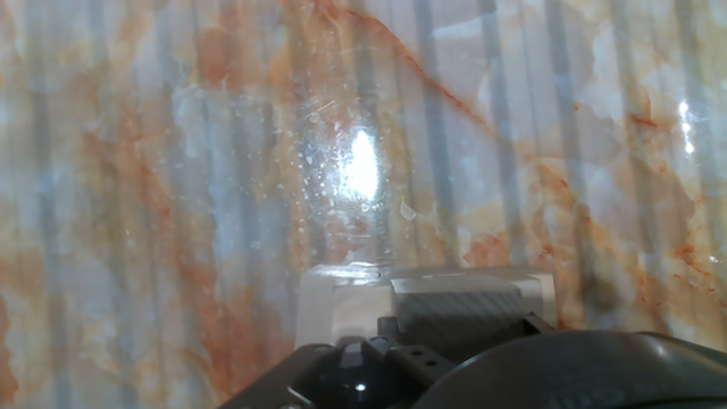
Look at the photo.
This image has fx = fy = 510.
Query: Please tell me the depth of the point at (356,122) as seen from the camera. (Unit: m)
Result: Roughly 0.357 meters.
Query: What's the spatial distance between the point at (198,369) and the point at (24,73)? (Unit: m)
Result: Just about 0.240 meters.
Query: At what distance from the camera does the point at (454,166) appear? (Unit: m)
Result: The depth is 0.355 meters.
Query: distance from camera to the point at (95,240)? (Unit: m)
Result: Roughly 0.354 meters from the viewpoint.
Query: How far from the camera would you say the point at (24,73) is? (Unit: m)
Result: Maybe 0.360 meters.
Query: How far is the point at (359,74) from where the picture was taken? (Unit: m)
Result: Around 0.358 meters.
Query: Check: the point at (198,369) nearer than 0.2 meters to camera? Reply YES or NO.
Result: NO
